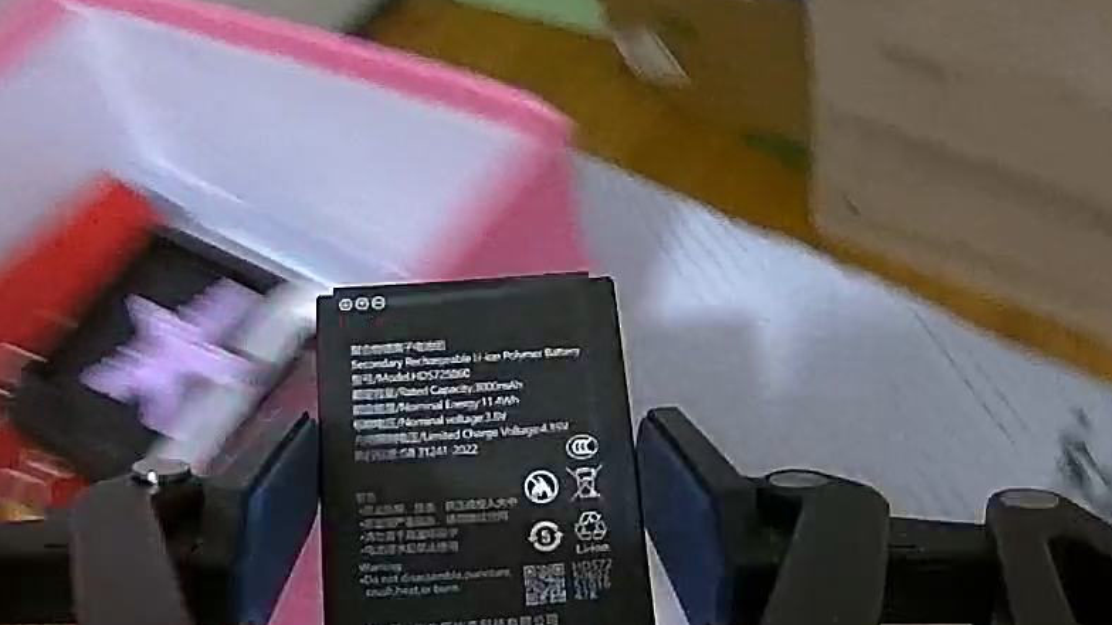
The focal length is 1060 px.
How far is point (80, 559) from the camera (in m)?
0.079
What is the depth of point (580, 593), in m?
0.113
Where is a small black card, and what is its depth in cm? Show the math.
Location: (487, 537)
Opposite edges: (324, 482), (633, 465)
Apparent span = √((633 - 324)² + (482 - 465)²) = 309 px
Real span ≈ 3.6 cm
Depth = focal length × real span / apparent span = 1060 × 3.6 / 309 = 12.3 cm
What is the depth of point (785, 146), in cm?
134.7
